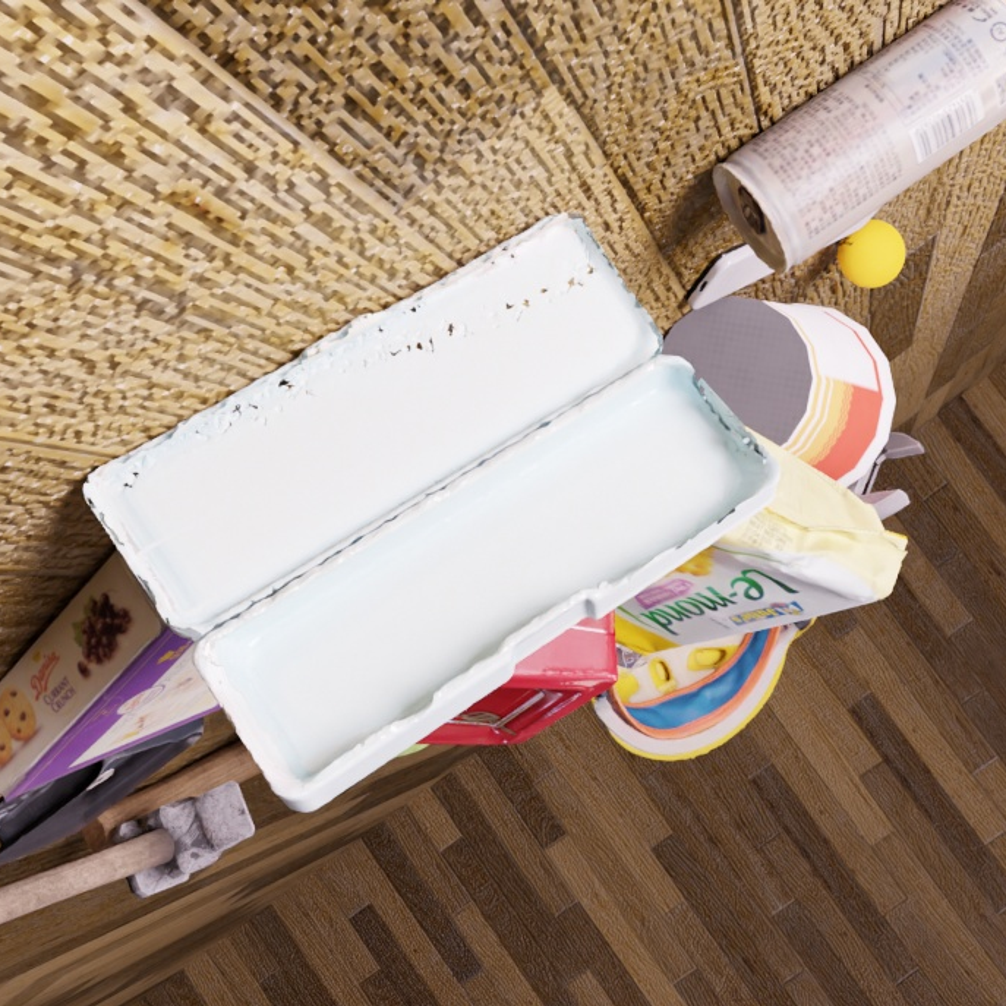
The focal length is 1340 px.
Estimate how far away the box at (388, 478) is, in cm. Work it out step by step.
Edges: (203, 680), (687, 363)
True size: about 19.5 cm
Apparent size = sqrt((687 - 203)^2 + (680 - 363)^2) = 579 px
Depth = focal length * true size / apparent size = 1340 * 19.5 / 579 = 45.1 cm
